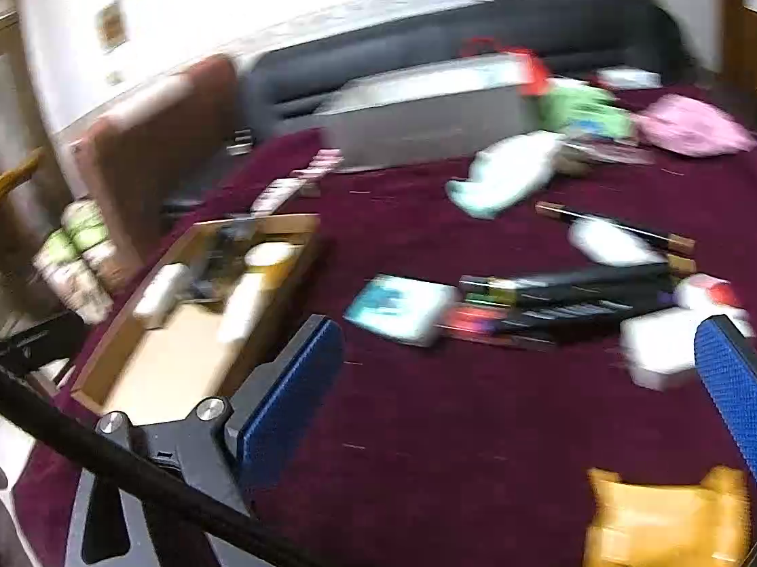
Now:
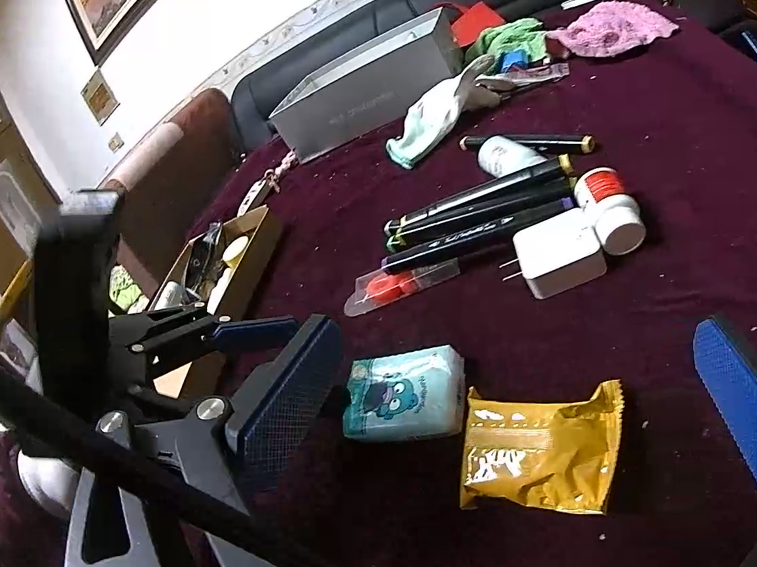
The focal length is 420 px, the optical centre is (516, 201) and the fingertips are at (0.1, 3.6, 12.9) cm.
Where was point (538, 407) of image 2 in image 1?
[664, 491]
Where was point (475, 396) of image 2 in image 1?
[608, 477]
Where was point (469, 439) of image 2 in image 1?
[604, 516]
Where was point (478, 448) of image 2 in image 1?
[614, 527]
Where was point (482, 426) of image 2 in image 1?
[616, 506]
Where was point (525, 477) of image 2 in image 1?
[658, 551]
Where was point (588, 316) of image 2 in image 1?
[692, 411]
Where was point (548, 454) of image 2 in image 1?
[677, 532]
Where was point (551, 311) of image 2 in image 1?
[658, 402]
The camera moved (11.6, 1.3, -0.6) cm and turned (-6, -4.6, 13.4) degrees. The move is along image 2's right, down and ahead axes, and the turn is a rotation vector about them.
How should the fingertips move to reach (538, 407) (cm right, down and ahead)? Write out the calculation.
In image 1: (664, 491)
Lens distortion: too large to triangulate
Depth by eye ≈ 17.5 cm
Right of the camera ≈ 1.0 cm
Down from the camera ≈ 9.4 cm
Offset = (right, down, depth) − fingertips = (1.0, 9.4, 17.5) − (0.1, 3.6, 12.9) = (0.9, 5.8, 4.6) cm
If I closed now, would that point be between the fingertips? no
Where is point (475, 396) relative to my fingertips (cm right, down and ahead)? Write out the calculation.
In image 1: (608, 477)
Lens distortion: too large to triangulate
Depth by eye ≈ 19.8 cm
Right of the camera ≈ -2.1 cm
Down from the camera ≈ 10.0 cm
Offset = (right, down, depth) − fingertips = (-2.1, 10.0, 19.8) − (0.1, 3.6, 12.9) = (-2.2, 6.4, 6.9) cm
If I closed now, would that point be between the fingertips? no
